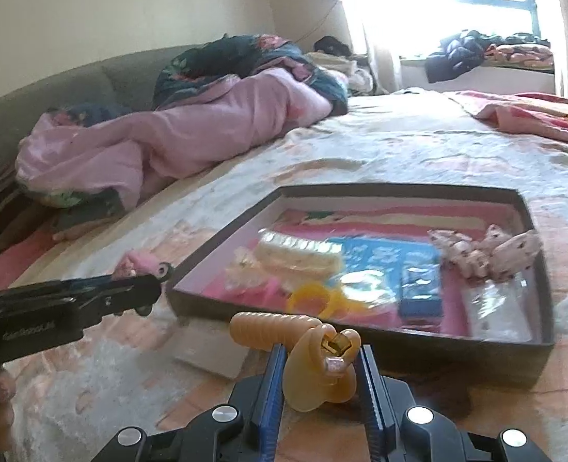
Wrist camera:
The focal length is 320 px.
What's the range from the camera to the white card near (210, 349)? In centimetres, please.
The white card near (210, 349) sits about 21.1 cm away.

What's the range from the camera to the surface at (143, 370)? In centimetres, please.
The surface at (143, 370) sits about 22.0 cm away.

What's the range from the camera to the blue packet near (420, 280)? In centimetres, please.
The blue packet near (420, 280) sits about 20.2 cm away.

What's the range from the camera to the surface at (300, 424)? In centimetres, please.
The surface at (300, 424) sits about 15.3 cm away.

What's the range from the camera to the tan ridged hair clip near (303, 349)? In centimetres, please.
The tan ridged hair clip near (303, 349) sits about 10.5 cm away.

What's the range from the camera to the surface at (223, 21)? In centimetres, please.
The surface at (223, 21) sits about 205.3 cm away.

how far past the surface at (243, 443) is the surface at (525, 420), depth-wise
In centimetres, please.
My estimate is 4.2 cm.

